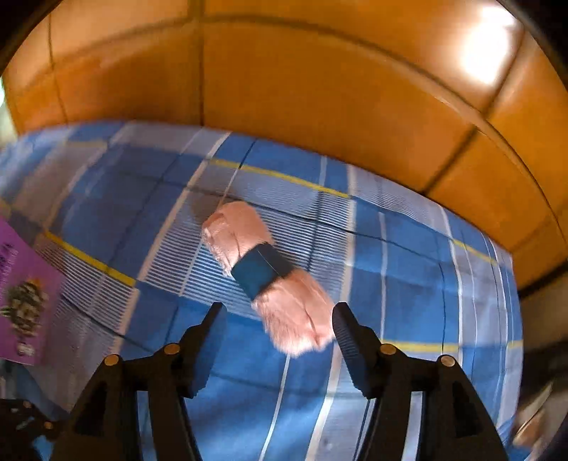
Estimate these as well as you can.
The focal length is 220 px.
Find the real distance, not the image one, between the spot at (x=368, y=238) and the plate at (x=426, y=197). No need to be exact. There isn't a plate in this view.
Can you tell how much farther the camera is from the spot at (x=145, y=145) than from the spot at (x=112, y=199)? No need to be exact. The gap is 5 cm.
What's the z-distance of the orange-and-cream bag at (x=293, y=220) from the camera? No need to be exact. I can't see the orange-and-cream bag here.
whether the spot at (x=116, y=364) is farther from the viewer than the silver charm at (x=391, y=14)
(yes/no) I can't spot any silver charm.
